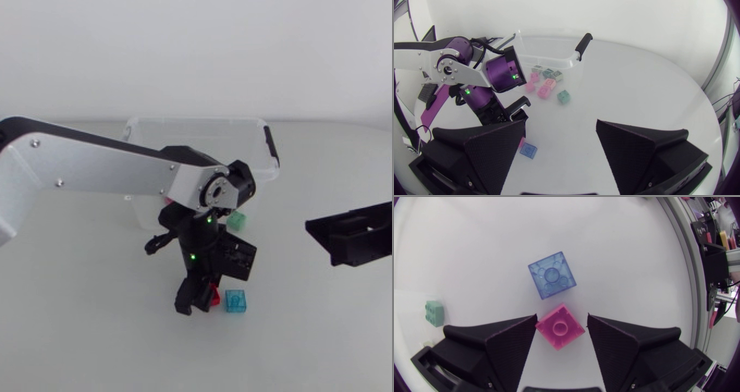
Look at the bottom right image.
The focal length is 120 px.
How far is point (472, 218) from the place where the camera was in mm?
118

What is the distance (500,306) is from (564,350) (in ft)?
0.276

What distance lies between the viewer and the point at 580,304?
12.3 centimetres

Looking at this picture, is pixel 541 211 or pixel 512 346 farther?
pixel 541 211

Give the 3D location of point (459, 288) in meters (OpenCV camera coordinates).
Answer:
(-0.133, 0.004, 0.118)

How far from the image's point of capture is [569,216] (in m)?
0.123

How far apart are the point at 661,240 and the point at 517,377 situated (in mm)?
229

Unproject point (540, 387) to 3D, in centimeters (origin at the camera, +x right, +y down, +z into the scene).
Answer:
(-2.8, 13.5, 12.1)

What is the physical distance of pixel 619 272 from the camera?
124mm

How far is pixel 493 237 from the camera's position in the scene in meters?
0.120

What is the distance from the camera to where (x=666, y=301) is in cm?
12.7

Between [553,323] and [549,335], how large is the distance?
13mm

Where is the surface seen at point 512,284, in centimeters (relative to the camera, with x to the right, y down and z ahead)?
(-5.2, -0.1, 12.0)

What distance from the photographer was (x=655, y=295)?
0.126 meters

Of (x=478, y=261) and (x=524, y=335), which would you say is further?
(x=478, y=261)

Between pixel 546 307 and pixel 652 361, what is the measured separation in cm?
10.4

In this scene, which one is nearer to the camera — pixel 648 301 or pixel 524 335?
pixel 524 335

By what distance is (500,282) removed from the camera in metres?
0.120

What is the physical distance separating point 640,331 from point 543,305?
0.301ft

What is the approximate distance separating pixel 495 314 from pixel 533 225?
0.107 meters

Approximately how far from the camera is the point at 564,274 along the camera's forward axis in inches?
3.96
